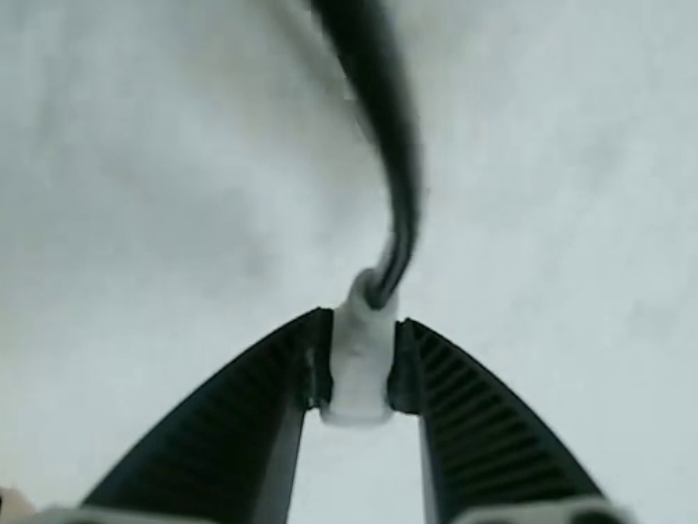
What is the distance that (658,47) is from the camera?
0.480ft

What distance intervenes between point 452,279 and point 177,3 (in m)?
0.094

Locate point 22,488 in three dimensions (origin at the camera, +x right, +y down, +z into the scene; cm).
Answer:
(-9.4, 6.5, 18.7)

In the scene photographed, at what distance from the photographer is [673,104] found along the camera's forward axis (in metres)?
0.152

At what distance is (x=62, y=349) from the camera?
170 mm

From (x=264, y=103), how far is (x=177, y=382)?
8.2 cm

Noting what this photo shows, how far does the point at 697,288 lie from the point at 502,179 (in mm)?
69

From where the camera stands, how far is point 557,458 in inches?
3.56

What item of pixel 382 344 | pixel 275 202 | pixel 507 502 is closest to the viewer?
pixel 507 502

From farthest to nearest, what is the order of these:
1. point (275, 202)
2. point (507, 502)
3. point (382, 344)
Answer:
point (275, 202), point (382, 344), point (507, 502)

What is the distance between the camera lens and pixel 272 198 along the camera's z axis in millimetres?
154

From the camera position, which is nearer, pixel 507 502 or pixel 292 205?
pixel 507 502

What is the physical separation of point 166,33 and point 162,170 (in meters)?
0.031

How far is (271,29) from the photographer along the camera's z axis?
0.138 meters

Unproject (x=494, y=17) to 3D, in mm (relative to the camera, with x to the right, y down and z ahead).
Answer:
(33, -55, 140)

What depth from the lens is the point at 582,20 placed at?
0.466 ft

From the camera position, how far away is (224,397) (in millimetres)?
105

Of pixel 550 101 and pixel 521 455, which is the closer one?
pixel 521 455

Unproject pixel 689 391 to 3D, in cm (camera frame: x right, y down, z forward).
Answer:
(10.4, 4.0, 19.1)

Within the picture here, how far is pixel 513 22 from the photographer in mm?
141

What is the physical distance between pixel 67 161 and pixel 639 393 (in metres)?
0.171

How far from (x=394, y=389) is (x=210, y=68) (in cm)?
8.1

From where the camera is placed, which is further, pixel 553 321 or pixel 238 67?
pixel 553 321
